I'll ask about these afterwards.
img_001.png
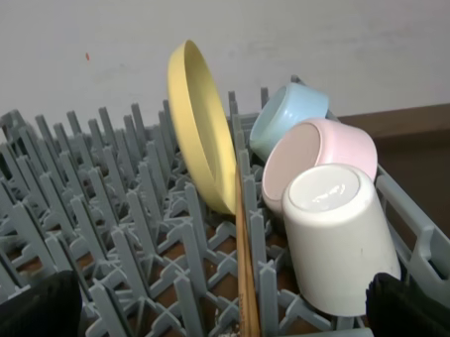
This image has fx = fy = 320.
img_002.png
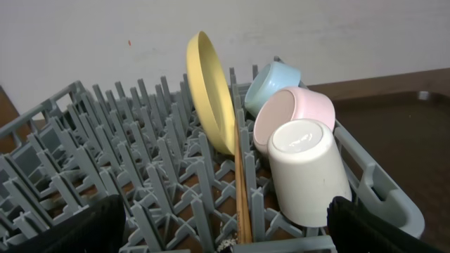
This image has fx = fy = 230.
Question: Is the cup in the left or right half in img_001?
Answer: right

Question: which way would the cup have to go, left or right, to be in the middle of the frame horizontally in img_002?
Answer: left

